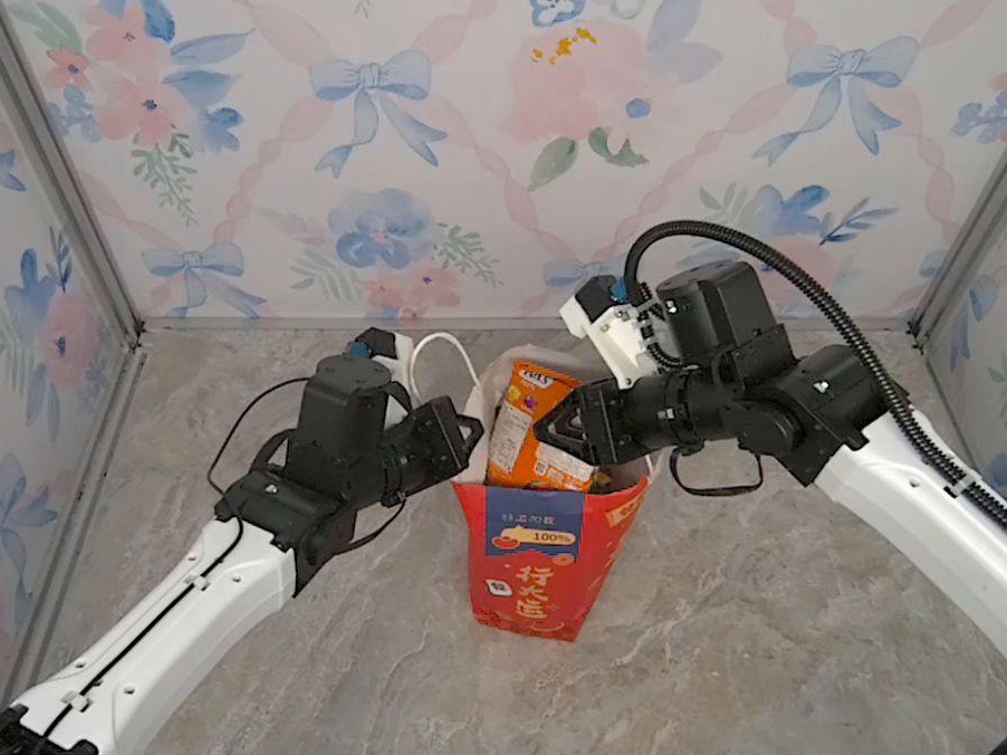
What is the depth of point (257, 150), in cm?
105.0
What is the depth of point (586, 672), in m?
0.904
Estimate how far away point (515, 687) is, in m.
0.891
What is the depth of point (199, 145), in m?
1.045
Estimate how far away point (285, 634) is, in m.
0.934
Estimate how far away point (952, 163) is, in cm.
106.3
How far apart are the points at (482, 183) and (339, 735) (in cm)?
68.7
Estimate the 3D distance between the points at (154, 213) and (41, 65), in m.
0.221
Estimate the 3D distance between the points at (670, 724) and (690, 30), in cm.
75.9
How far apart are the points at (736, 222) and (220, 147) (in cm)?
68.8
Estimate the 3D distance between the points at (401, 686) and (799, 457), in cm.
52.9
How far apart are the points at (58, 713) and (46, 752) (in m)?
0.022
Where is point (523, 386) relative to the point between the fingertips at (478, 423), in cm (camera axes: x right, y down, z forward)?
4.3, -3.5, -0.7
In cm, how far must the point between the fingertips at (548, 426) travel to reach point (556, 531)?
9.9
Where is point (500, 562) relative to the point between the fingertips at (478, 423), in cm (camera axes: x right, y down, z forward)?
2.2, 13.4, 0.4
